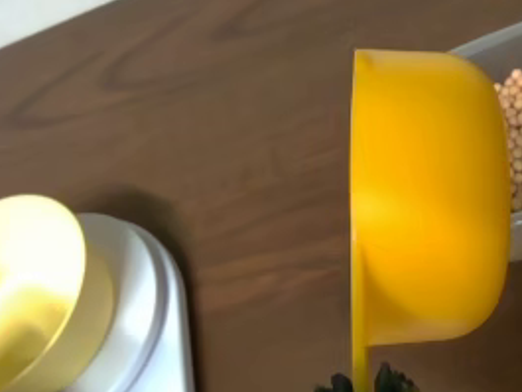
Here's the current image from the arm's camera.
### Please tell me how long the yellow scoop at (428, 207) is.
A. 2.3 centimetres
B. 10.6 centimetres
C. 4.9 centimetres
C

